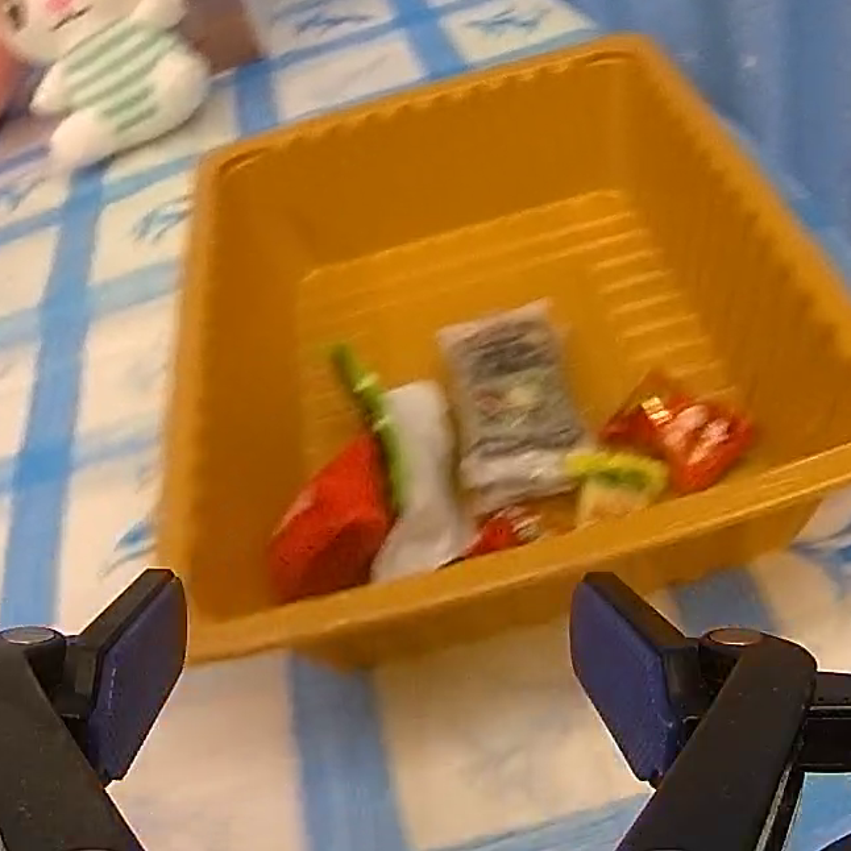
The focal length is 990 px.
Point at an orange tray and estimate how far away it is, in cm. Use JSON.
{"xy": [581, 183], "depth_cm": 45.5}
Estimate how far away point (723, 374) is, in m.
0.352
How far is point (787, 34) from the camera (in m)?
0.831
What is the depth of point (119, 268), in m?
0.526
